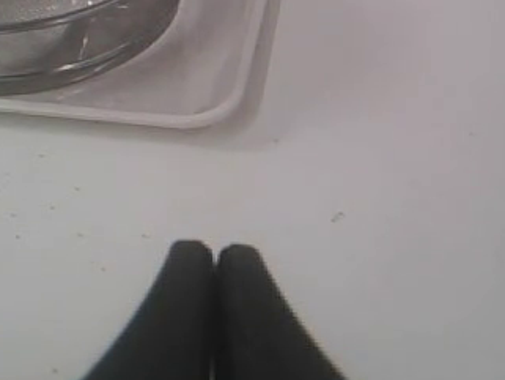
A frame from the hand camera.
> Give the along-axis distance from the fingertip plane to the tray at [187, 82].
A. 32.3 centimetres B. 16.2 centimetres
A. 32.3 centimetres
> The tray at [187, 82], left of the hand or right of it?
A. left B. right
A. left
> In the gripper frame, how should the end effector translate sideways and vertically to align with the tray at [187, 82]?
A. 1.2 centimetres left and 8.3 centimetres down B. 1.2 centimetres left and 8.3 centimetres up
A. 1.2 centimetres left and 8.3 centimetres down
